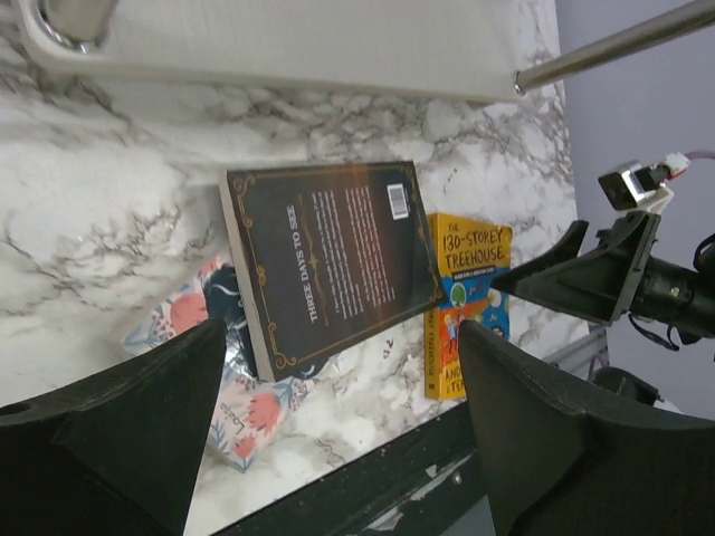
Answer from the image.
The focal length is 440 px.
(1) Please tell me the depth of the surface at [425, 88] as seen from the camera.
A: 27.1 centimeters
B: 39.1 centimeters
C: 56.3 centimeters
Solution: B
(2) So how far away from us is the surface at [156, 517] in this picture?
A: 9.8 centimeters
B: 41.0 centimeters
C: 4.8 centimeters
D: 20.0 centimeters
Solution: A
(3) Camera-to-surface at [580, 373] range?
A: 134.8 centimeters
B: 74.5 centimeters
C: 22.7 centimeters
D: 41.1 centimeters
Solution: B
